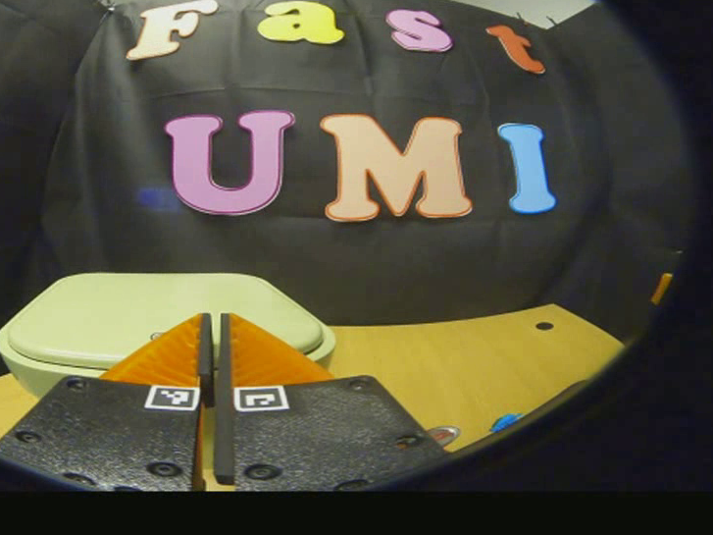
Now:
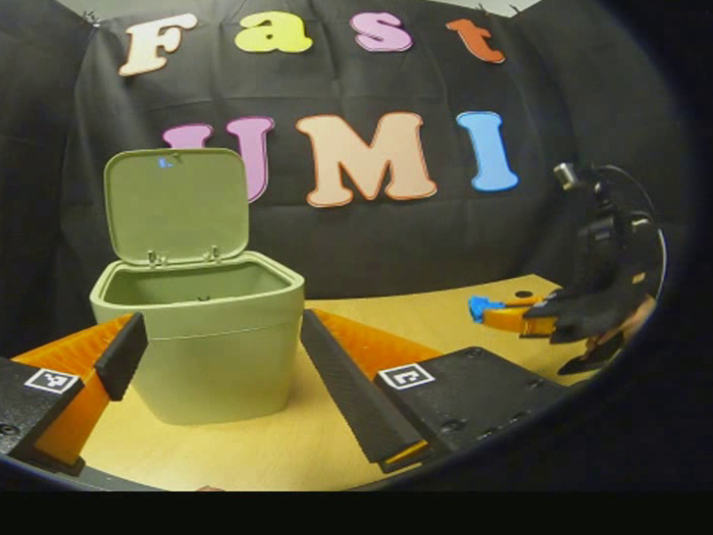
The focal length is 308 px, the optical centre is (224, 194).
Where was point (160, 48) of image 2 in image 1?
[174, 32]
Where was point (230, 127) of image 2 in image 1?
[244, 120]
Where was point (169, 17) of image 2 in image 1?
[188, 1]
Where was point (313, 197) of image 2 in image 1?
[332, 209]
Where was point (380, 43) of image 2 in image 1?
[417, 42]
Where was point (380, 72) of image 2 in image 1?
[416, 72]
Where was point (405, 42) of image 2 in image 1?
[445, 43]
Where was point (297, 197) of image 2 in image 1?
[314, 208]
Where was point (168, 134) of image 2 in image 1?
[171, 125]
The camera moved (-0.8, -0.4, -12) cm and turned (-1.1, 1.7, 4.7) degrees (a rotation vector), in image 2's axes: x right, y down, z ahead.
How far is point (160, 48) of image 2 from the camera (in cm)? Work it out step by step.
Match in image 1: (174, 32)
Lens distortion: too large to triangulate
Depth by eye ≈ 93.4 cm
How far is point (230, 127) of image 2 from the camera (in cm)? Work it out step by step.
Match in image 1: (244, 120)
Lens distortion: too large to triangulate
Depth by eye ≈ 82.1 cm
